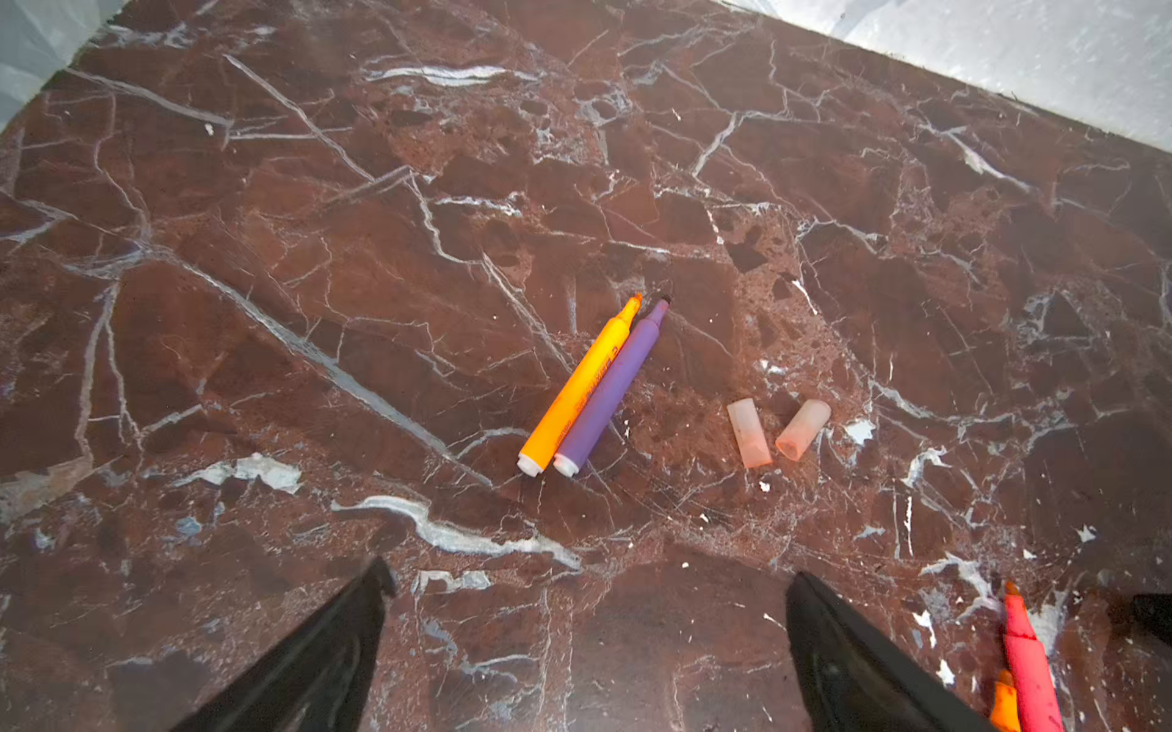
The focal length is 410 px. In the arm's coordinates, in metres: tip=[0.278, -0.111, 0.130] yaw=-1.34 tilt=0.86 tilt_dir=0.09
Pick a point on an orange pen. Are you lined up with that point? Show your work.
Orange pen: at (581, 385)
Going straight down, the gripper lands at: (538, 569)
Gap right in the picture ≈ 0.019 m
Gap up in the picture ≈ 0.088 m
Picture right, in the arm's axes = (cos(yaw), sin(yaw)) = (cos(-1.34), sin(-1.34)) = (0.229, -0.973)
Picture up, in the arm's axes = (-sin(yaw), cos(yaw)) = (0.973, 0.229)
Move = gap right × picture right + gap up × picture up = 0.019 × (0.229, -0.973) + 0.088 × (0.973, 0.229) = (0.090, 0.002) m
Goal = tip + move = (0.278, -0.111) + (0.090, 0.002) = (0.368, -0.109) m
Length of the move = √(0.090² + 0.002²) = 0.090 m
Lined up (within 0.02 m)? 0.090 ≥ 0.02, so no
